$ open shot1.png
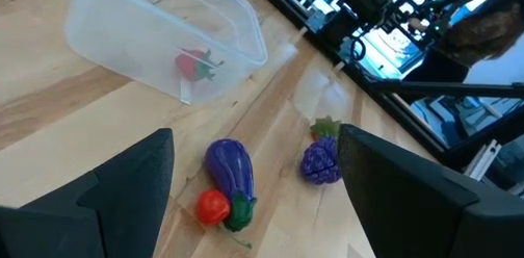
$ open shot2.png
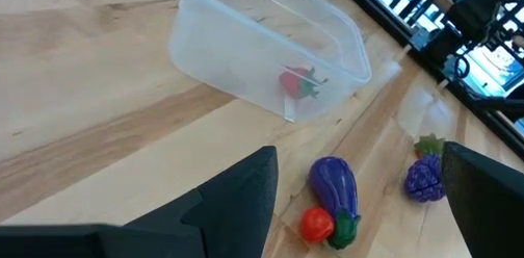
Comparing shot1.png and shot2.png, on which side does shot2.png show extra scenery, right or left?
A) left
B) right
A)
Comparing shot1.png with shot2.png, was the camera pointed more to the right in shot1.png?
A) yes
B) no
A)
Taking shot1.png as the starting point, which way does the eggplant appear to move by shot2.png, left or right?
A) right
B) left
A)
